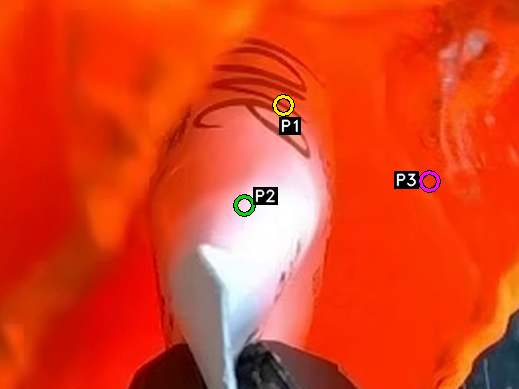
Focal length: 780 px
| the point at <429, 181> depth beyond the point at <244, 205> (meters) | 0.063 |
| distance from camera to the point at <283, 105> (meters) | 0.094 |
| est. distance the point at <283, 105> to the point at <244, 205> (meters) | 0.018 |
